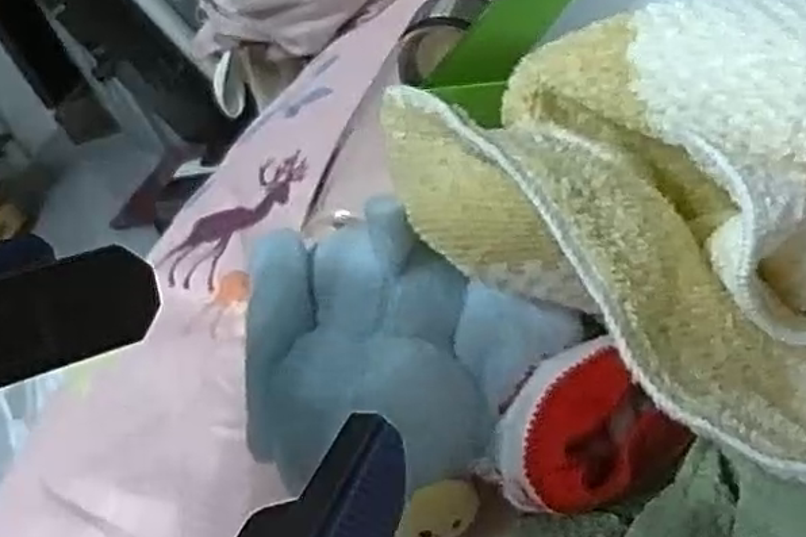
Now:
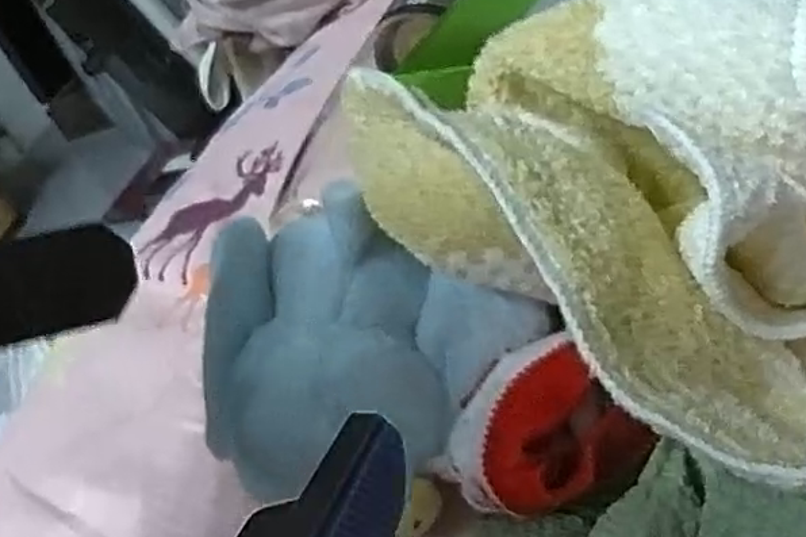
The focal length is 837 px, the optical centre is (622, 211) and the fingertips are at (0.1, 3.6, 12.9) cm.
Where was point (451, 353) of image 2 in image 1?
[489, 360]
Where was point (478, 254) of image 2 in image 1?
[518, 266]
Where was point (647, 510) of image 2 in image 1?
[684, 507]
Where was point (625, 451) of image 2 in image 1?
[660, 451]
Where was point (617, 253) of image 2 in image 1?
[655, 265]
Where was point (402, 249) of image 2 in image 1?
[443, 260]
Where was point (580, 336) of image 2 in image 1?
[623, 343]
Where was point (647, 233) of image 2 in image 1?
[681, 245]
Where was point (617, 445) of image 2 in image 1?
[652, 446]
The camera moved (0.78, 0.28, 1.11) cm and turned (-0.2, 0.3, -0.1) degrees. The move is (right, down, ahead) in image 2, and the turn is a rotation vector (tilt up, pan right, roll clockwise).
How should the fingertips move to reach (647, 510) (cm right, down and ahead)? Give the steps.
In image 1: (684, 507)
Lens distortion: too large to triangulate
Depth ≈ 17.0 cm
Right of the camera ≈ 0.5 cm
Down from the camera ≈ 6.4 cm
From the fingertips = (right, down, depth) - fingertips = (0.5, 6.4, 17.0) - (0.1, 3.6, 12.9) = (0.4, 2.8, 4.1) cm
Would closing now pinch that exact spot? no
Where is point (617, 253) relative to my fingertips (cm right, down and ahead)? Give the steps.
In image 1: (655, 265)
Lens distortion: small
With the camera's turn undone = (655, 265) rotated by (0.2, -0.3, 0.1) degrees = (651, 262)
Disparity in x = 651 - 617 = 34 px
Pixels from centre = 651 - 622 = 29 px
Depth = (focal length * move right - pixels from centre * move ahead) / disparity = (837 * 0.78 - 29 * 1.11) / 34 = (652.86 - 32.19) / 34 = 620.67 / 34 = 18.3 cm
Right of the camera = (x - centre x) * depth / focal length = (617 - 622) * 18.3 / 837 = -0.1 cm
Down from the camera = (y - centre y) * depth / focal length = (253 - 211) * 18.3 / 837 = 0.9 cm
From the fingertips = (right, down, depth) - fingertips = (-0.1, 0.9, 18.3) - (0.1, 3.6, 12.9) = (-0.2, -2.7, 5.4) cm
Would closing now pinch that exact spot? no
